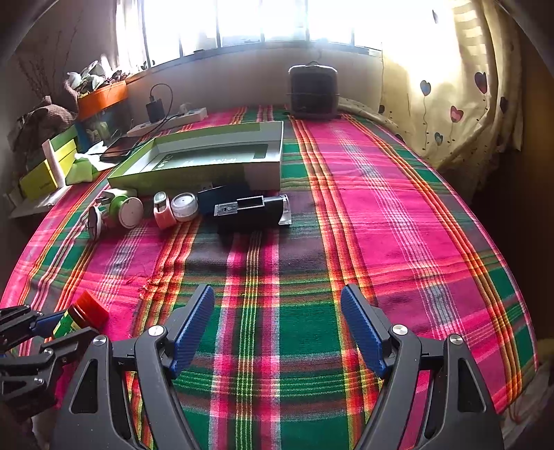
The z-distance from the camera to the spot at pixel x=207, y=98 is 58.0 cm.
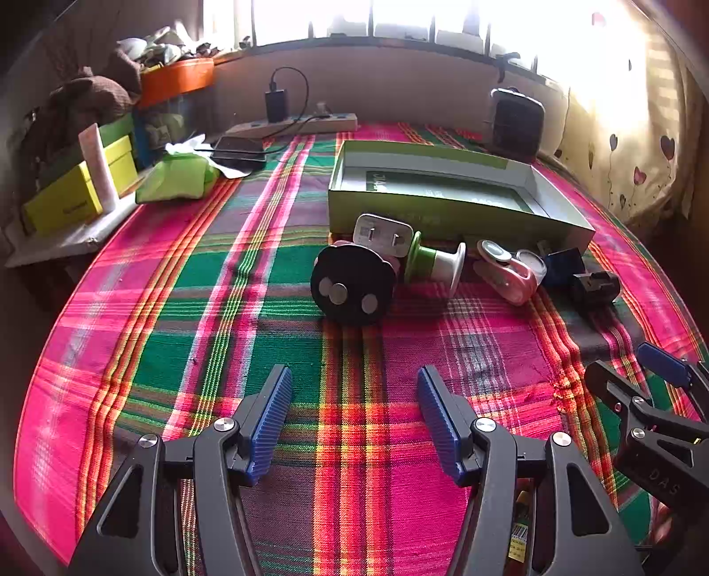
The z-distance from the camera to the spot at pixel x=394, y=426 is 10.9 cm.
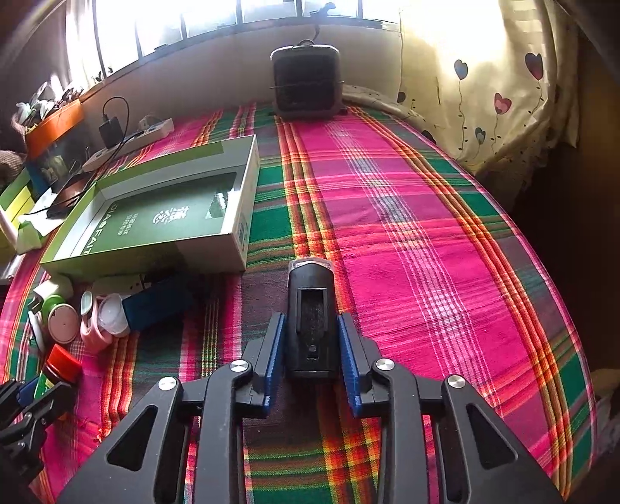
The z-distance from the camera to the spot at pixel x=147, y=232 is 18.6 cm.
